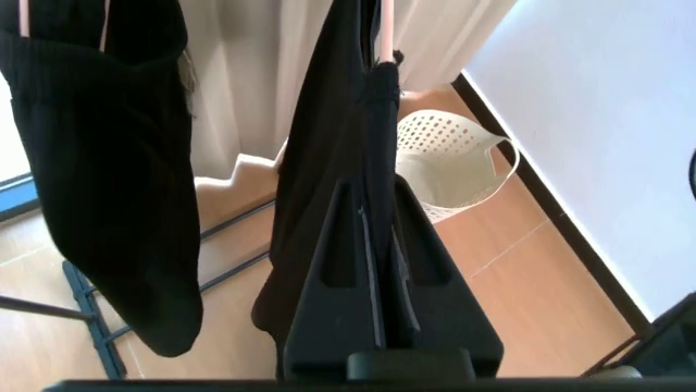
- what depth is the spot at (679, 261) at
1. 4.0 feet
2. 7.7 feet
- 1. 4.0 feet
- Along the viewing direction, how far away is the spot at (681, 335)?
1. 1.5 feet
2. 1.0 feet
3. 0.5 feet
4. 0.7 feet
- 1. 1.5 feet
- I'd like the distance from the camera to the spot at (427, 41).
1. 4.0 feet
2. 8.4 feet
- 1. 4.0 feet
